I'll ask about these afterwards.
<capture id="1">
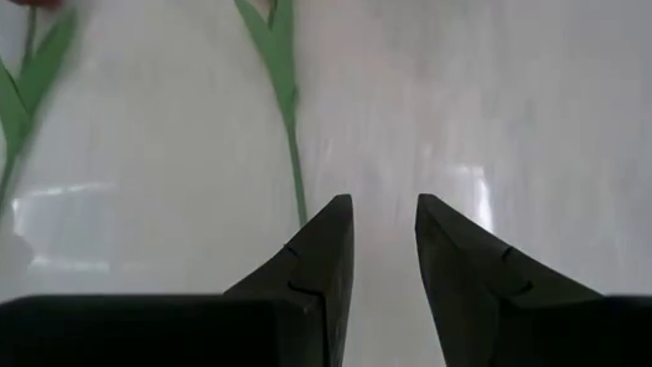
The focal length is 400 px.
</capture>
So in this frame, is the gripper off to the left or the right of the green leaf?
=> right
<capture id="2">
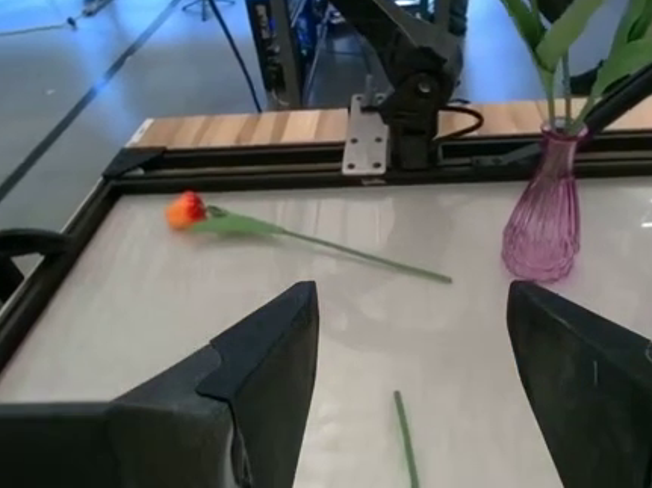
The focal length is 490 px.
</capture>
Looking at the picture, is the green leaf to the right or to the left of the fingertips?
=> right
